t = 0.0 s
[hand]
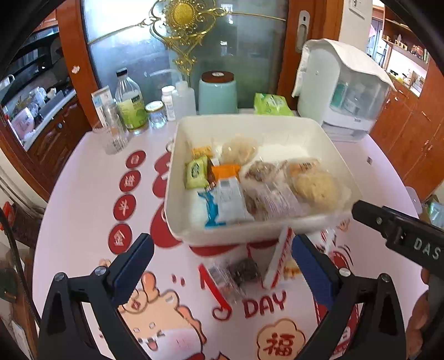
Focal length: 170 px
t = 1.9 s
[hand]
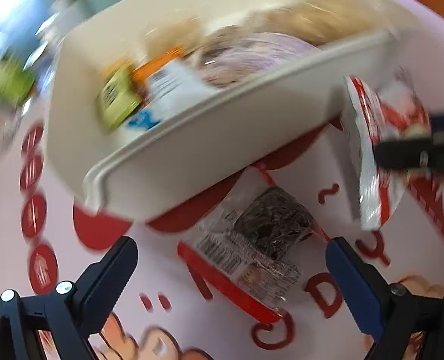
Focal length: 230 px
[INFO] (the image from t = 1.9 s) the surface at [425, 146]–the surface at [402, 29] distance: 5 in
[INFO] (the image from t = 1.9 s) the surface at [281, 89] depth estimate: 4 in
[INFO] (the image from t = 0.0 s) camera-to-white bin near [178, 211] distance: 10 in
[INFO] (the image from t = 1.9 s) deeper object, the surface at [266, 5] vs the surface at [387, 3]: The surface at [266, 5]
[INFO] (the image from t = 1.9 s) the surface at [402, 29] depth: 4 in
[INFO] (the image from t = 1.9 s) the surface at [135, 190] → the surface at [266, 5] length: 13 in
